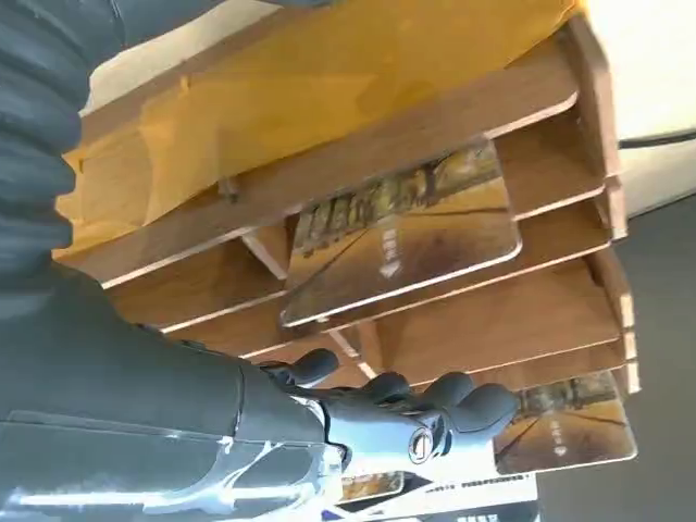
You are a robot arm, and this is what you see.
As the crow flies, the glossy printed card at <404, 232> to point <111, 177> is 11 cm.
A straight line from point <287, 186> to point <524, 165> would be 7 cm long.
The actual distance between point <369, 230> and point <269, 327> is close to 8 cm.
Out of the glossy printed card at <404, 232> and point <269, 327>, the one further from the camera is point <269, 327>.
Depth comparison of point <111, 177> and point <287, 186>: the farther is point <111, 177>.
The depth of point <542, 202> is 12 cm.
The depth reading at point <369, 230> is 11 cm.
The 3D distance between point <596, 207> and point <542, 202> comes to 3 cm.
